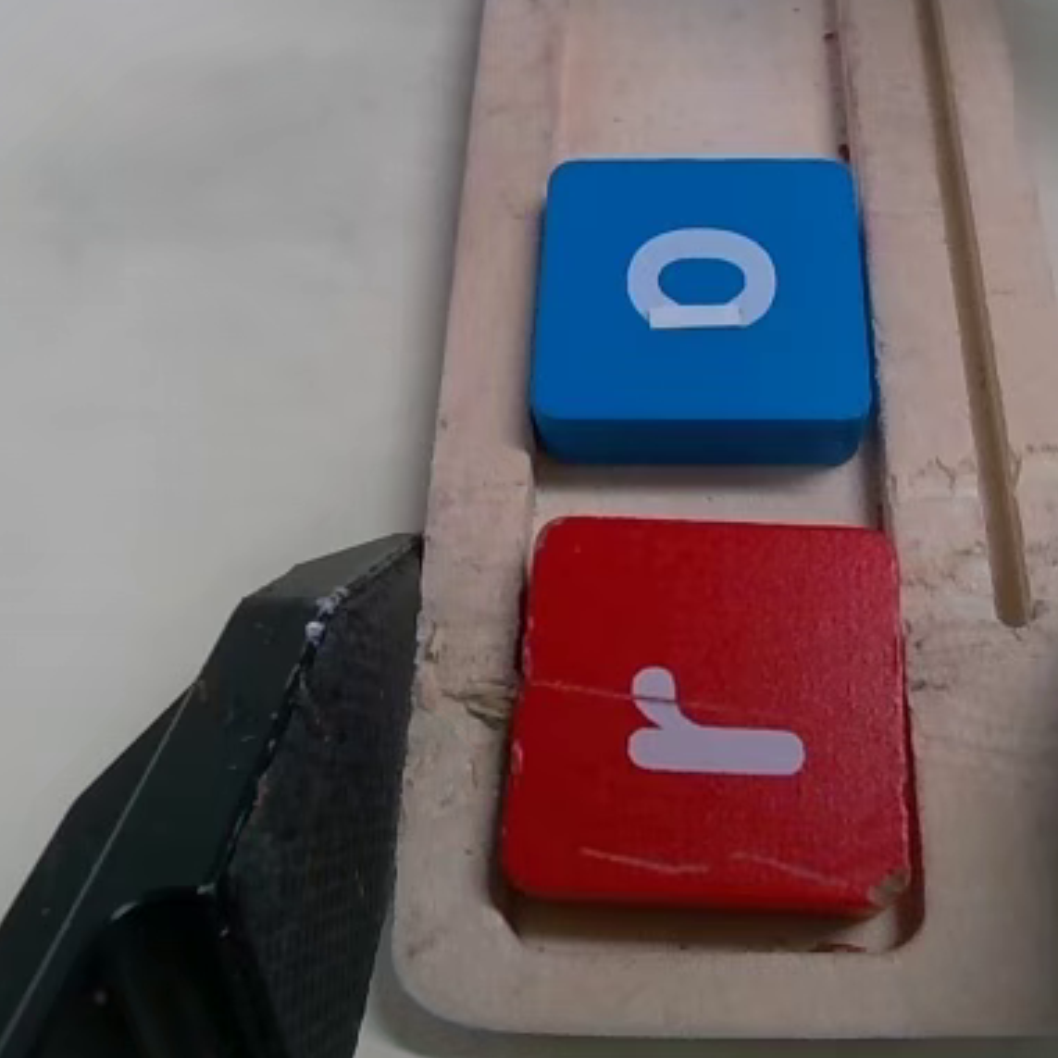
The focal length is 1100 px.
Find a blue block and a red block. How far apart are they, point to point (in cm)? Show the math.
Blue block: pixel (703, 292), depth ~ 10.5 cm
Red block: pixel (709, 709), depth ~ 8.8 cm
Difference across the image ~ 3.6 cm
Depth difference = 10.5 - 8.8 = 1.7 cm
Straight-line distance = sqrt(difference across the image**2 + depth difference**2) = sqrt(3.6**2 + 1.7**2) = 4.0 cm
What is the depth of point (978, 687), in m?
0.091
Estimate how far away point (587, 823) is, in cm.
8.2
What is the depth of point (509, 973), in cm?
8.1
